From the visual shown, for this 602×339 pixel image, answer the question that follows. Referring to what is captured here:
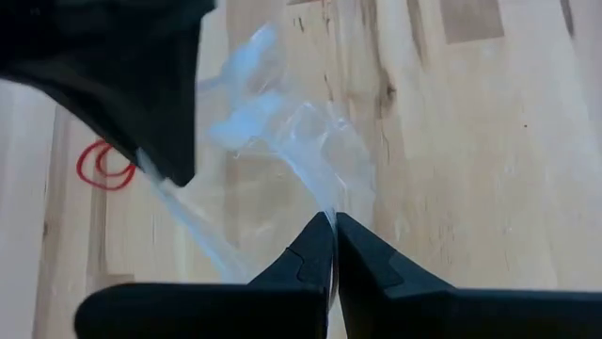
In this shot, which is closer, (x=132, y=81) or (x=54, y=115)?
(x=132, y=81)

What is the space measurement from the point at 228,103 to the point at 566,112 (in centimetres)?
26.0

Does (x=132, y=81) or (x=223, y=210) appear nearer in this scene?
(x=132, y=81)

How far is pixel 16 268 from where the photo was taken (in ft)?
0.840

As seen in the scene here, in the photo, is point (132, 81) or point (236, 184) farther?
point (236, 184)

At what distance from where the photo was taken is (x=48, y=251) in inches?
10.05

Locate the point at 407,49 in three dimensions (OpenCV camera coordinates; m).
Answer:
(0.084, -0.099, 0.246)

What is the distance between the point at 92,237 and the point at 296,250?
0.253m

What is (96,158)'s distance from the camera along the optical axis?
0.265m

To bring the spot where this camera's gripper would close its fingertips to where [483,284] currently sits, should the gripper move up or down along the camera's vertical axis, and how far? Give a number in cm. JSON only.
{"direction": "down", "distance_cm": 5.8}

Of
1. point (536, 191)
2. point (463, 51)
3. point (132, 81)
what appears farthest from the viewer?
point (463, 51)

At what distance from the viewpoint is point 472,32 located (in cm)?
24.1

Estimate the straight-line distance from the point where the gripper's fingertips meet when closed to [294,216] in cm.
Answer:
12.6

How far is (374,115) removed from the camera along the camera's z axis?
239mm

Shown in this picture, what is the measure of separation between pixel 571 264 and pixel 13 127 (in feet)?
1.543

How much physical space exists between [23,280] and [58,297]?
0.037 meters

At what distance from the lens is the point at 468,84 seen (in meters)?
0.234

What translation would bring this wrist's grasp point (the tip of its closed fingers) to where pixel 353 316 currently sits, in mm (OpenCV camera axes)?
(2, 17, -33)

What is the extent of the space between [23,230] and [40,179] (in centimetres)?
4.5

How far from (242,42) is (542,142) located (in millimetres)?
250

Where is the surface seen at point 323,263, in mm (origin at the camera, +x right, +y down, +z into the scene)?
(4, 20, 67)

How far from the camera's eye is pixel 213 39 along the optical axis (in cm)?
27.2

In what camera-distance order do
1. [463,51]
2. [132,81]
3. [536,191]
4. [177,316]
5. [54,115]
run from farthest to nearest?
1. [54,115]
2. [463,51]
3. [536,191]
4. [132,81]
5. [177,316]

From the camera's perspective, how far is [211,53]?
269 millimetres

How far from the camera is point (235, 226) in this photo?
238mm

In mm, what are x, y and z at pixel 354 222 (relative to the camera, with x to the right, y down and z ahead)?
(15, 15, 91)

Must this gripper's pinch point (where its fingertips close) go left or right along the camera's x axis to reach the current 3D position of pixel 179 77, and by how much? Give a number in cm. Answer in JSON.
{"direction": "left", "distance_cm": 5.8}
